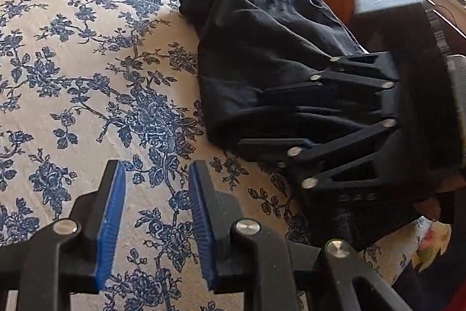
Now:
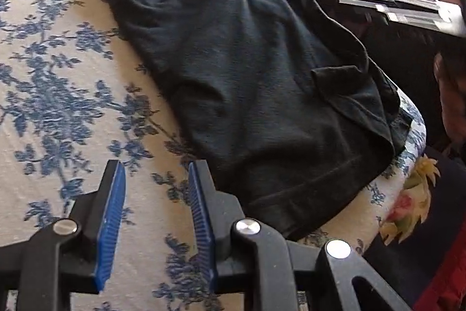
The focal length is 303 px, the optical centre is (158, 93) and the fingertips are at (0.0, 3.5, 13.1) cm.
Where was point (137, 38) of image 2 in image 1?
[216, 63]
